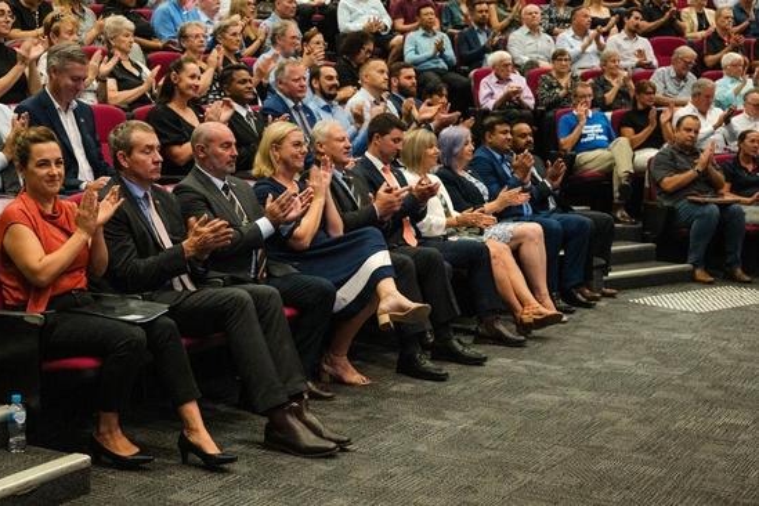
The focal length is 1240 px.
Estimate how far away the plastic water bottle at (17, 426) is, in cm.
345.5
